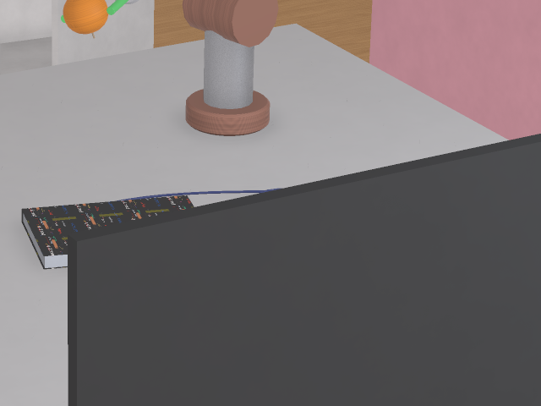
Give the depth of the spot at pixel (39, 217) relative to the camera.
That's 11.0 feet.
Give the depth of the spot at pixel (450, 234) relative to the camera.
That's 8.7 feet.
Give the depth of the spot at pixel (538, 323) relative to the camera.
That's 9.1 feet.
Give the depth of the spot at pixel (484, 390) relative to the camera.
That's 9.1 feet.
